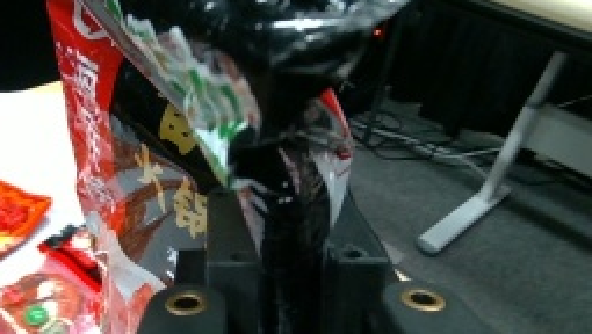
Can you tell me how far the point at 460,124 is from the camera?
217.1 centimetres

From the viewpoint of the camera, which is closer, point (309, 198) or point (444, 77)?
point (309, 198)

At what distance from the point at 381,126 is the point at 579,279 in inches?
34.41

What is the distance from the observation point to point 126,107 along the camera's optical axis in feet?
0.403

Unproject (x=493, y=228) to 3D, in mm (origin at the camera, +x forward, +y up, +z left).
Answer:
(1710, -200, -626)

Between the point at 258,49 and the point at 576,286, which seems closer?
the point at 258,49

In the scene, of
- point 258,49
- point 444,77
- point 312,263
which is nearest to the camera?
point 258,49

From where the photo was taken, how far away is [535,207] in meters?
1.852

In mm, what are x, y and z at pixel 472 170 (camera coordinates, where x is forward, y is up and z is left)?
(1971, -15, -644)

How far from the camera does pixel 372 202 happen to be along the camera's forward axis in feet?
5.617

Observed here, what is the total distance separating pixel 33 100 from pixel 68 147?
0.125 metres

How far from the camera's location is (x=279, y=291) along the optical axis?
7.8 cm

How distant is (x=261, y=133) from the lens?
63mm

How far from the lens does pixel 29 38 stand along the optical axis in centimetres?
134.0

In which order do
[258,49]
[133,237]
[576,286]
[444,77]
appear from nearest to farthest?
[258,49]
[133,237]
[576,286]
[444,77]

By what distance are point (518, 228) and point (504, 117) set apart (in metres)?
0.540

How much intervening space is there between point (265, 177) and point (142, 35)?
0.090 ft

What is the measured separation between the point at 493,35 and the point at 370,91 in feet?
1.580

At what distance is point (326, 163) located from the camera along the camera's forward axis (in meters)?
0.076

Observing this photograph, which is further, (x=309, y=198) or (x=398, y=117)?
(x=398, y=117)

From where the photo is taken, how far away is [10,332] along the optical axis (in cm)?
34.4

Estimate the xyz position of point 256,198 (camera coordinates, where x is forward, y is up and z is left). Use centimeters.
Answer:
(7.0, -0.4, 0.6)

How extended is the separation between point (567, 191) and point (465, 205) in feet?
1.610
